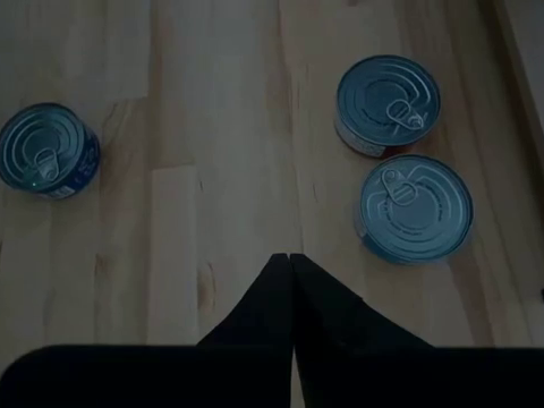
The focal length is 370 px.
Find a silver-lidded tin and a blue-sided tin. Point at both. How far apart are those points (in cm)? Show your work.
Silver-lidded tin: pixel (388, 94), depth: about 30.9 cm
Blue-sided tin: pixel (48, 143), depth: about 32.8 cm
Offset across the image: about 30.0 cm
Depth offset = 32.8 - 30.9 = 1.9 cm
Distance = sqrt(offset across the image^2 + depth offset^2) = sqrt(30.0^2 + 1.9^2) = 30.1 cm
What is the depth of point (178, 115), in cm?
35.8
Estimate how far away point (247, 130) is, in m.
0.35
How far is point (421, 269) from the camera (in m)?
0.30
